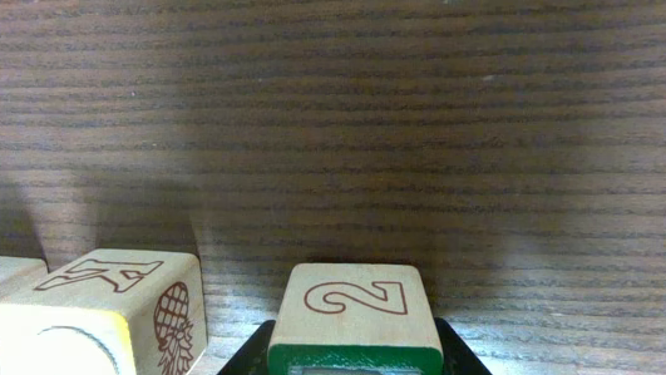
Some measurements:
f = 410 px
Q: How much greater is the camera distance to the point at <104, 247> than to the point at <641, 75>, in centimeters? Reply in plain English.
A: Just about 2.7cm.
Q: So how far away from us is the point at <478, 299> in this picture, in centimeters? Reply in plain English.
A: Close to 9.7cm.
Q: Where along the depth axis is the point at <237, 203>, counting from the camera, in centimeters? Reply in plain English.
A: 10.0cm.
